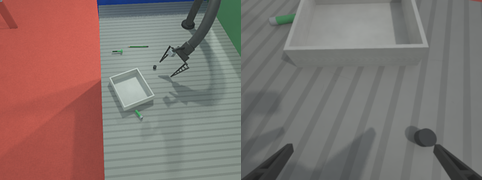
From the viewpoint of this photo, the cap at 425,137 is 141 mm away.
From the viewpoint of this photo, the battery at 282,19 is 243 mm away.
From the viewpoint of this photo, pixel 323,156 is 150 mm away.
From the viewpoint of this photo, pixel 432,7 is 262 mm away.
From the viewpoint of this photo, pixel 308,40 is 229 mm away.
